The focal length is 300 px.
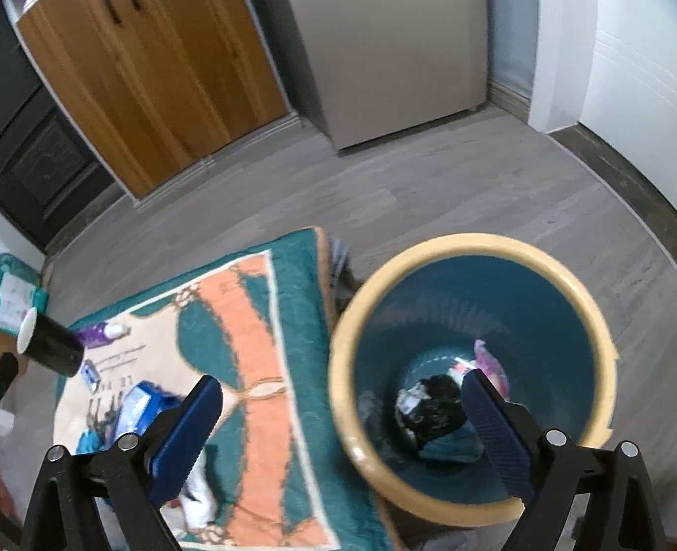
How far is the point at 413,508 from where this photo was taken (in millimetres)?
164

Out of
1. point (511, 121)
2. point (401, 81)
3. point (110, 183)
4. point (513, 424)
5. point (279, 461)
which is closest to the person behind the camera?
point (513, 424)

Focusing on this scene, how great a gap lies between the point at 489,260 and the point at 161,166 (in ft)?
3.144

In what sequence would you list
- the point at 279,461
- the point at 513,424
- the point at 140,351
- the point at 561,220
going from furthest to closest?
the point at 561,220
the point at 140,351
the point at 279,461
the point at 513,424

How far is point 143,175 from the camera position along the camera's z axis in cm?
80.0

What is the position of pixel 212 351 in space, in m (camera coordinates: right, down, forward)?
(-0.141, 0.083, 0.309)

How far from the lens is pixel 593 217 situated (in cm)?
54.2

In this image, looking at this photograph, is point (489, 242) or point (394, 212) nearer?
point (489, 242)

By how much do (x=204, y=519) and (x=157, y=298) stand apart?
0.292 metres

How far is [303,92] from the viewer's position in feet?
2.505

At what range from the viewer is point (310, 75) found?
60.7 centimetres

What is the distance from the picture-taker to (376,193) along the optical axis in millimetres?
709

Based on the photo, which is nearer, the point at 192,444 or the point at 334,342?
the point at 192,444

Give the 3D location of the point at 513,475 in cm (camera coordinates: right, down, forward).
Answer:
(4.8, 5.4, 6.0)

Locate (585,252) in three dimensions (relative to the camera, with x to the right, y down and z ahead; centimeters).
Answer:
(54.6, -6.1, 50.5)

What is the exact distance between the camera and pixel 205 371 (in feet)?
0.979

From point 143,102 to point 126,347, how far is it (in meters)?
0.709

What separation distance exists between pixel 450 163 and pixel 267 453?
755mm

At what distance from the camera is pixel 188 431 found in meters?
0.075

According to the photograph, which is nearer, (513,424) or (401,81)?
(513,424)

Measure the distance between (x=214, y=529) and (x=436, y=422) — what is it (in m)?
0.296

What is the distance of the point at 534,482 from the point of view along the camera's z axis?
0.049m

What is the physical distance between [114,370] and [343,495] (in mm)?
353
